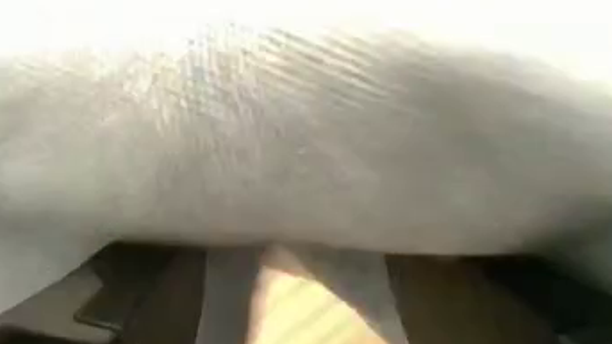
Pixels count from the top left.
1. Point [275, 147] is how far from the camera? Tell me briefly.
From the viewpoint of this photo, point [275, 147] is 6.8 centimeters away.
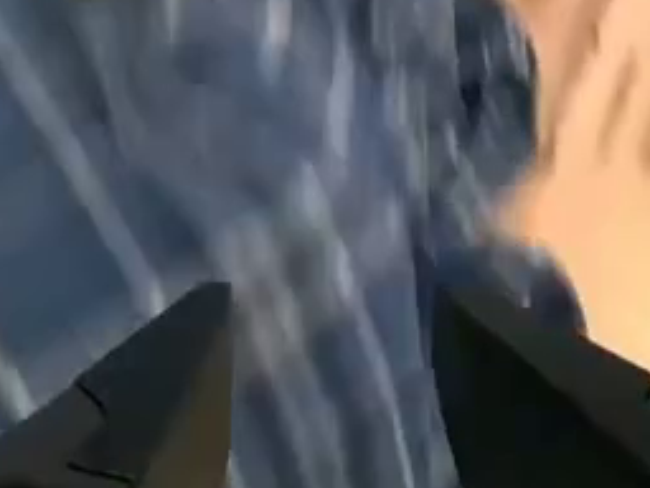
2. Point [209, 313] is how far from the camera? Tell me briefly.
From the viewpoint of this photo, point [209, 313] is 9.3 centimeters away.
